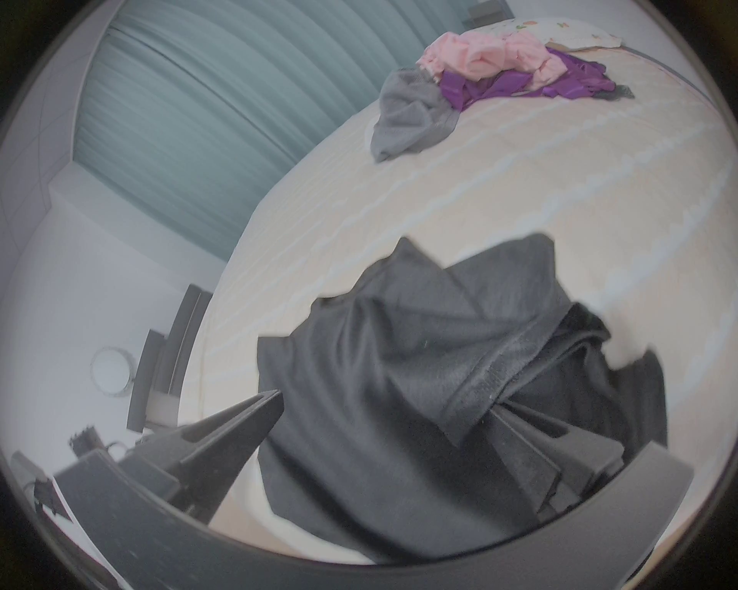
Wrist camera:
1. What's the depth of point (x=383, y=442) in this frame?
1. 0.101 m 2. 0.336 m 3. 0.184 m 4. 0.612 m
1
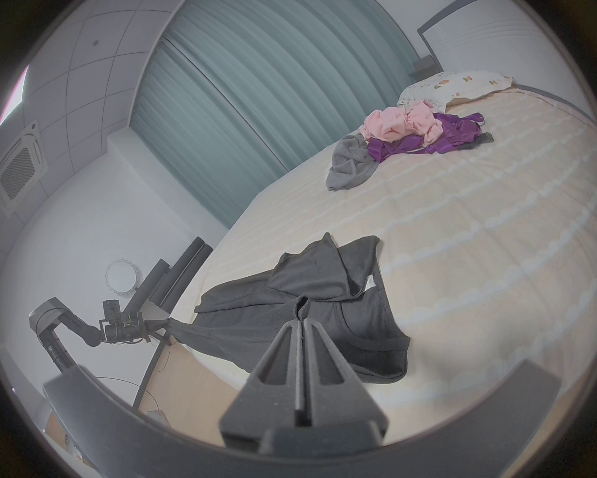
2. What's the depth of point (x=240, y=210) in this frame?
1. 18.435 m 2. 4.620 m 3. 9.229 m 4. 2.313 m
4
